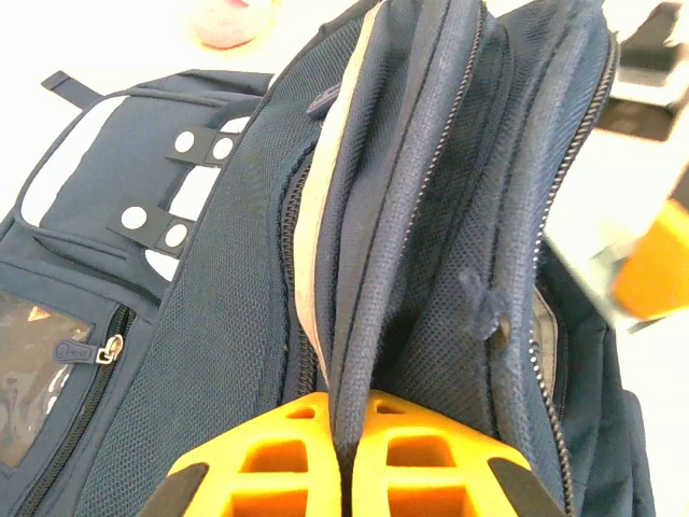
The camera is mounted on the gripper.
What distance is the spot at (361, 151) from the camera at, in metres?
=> Depth: 0.092 m.
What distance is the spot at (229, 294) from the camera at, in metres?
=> Depth: 0.133 m.
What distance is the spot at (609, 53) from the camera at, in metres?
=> Depth: 0.079 m.
